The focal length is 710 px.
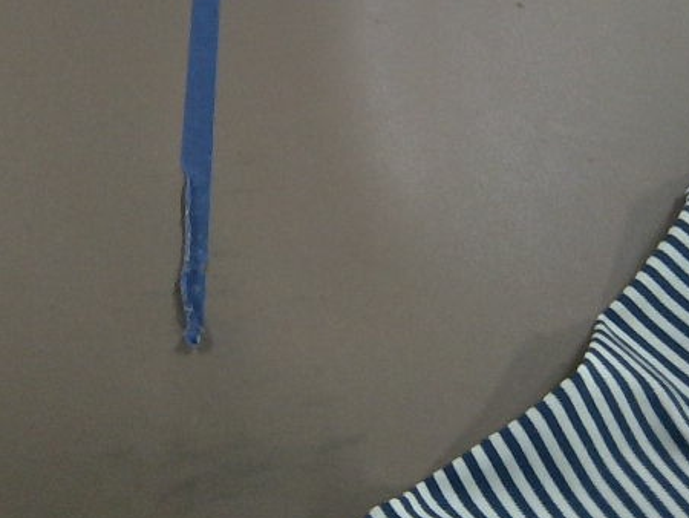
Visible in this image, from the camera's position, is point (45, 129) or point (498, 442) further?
point (45, 129)

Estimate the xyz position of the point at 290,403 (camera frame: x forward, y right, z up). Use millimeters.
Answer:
(201, -15, -40)

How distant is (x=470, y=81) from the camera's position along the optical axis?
0.846 ft

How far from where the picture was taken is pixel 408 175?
23.7 cm

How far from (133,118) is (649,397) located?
181mm

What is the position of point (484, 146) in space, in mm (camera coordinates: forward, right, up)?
(247, 48, 39)

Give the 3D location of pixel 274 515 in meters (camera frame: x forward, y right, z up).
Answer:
(0.188, -0.018, -0.067)

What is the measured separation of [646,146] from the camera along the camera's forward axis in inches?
10.19

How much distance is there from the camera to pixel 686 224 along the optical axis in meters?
0.233

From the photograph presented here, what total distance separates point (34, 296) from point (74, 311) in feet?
0.041

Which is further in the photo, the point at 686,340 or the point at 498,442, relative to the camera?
the point at 686,340

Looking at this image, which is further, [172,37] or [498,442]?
[172,37]

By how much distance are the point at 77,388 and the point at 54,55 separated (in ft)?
0.377

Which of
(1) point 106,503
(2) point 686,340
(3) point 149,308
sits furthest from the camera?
(2) point 686,340

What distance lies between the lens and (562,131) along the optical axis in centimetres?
25.5

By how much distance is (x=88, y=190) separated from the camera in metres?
0.217

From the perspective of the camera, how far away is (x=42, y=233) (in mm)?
209

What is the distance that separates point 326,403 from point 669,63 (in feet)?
0.624

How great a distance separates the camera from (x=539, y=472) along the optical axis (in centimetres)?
20.3

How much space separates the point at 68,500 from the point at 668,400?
0.168 m

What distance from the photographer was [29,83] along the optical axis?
229 mm

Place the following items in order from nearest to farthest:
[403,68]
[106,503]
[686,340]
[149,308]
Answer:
[106,503] < [149,308] < [686,340] < [403,68]

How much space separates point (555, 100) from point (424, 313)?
0.329 ft
